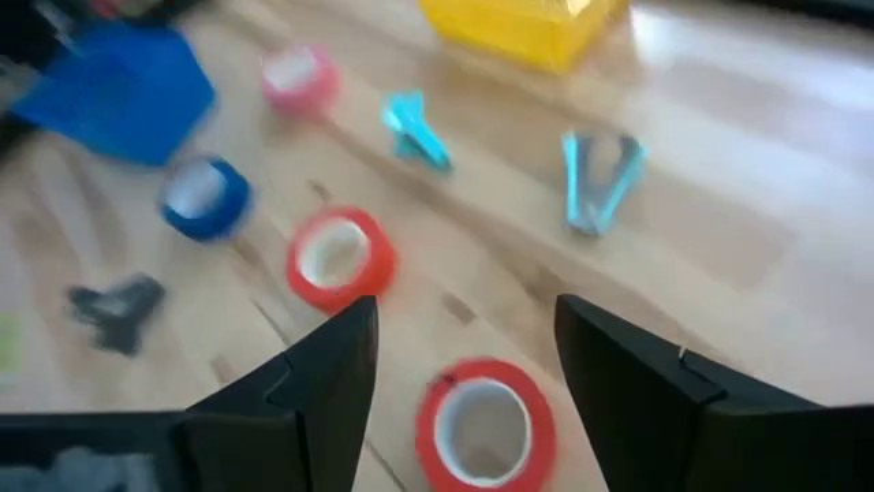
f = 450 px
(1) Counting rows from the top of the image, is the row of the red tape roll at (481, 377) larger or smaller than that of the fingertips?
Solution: larger
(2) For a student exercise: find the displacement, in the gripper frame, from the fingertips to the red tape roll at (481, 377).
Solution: 1.2 cm to the right, 8.4 cm down, 8.8 cm forward
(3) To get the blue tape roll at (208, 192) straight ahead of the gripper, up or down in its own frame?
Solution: down
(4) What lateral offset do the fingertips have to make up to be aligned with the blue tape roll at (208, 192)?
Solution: 17.5 cm to the left
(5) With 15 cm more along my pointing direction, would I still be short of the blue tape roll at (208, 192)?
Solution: yes
